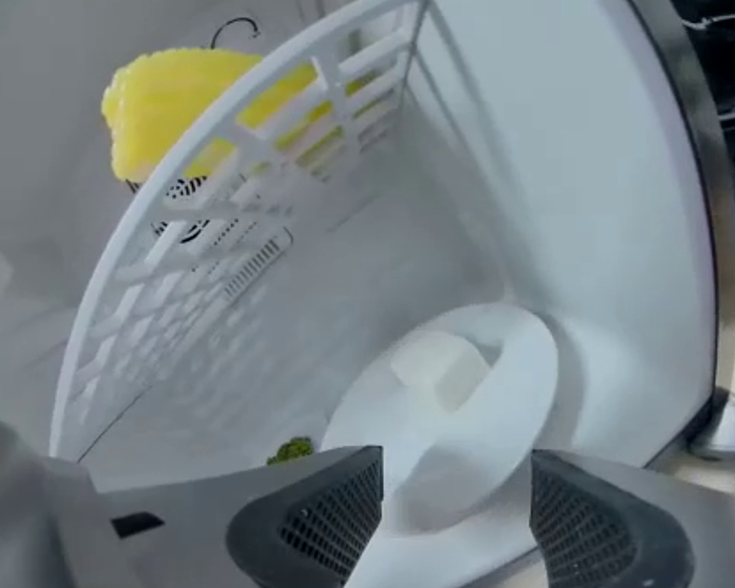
[request] Give the pixel coordinates of a white plate. Return JSON.
[reply] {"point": [457, 409]}
[request] Depth to point (460, 79), please. Measure in inches. Roughly is fine. Return JSON.
[reply] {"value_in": 3}
